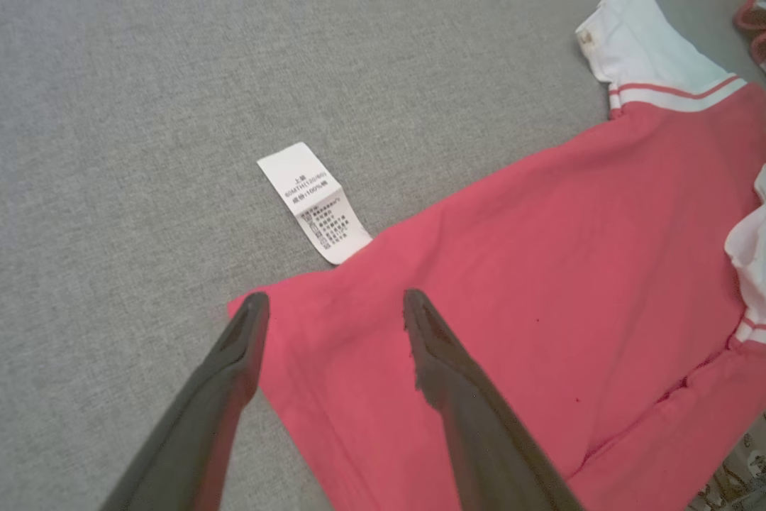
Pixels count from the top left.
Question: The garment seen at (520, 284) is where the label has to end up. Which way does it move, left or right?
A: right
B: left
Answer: A

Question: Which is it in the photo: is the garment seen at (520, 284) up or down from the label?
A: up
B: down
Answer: B

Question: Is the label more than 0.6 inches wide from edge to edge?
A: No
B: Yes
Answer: B

